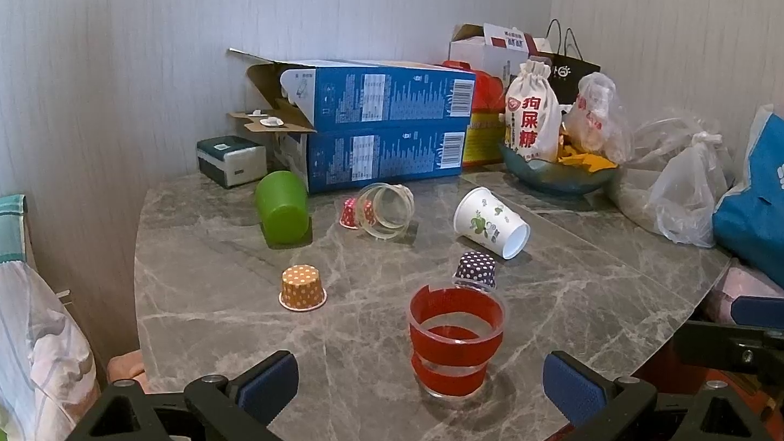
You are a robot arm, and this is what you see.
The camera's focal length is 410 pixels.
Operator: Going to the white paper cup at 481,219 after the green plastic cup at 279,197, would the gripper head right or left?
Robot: Right
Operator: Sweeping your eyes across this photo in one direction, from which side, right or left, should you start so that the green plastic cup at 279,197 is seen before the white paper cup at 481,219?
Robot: Left
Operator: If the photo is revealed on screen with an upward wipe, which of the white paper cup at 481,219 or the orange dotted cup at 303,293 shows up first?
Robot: The orange dotted cup
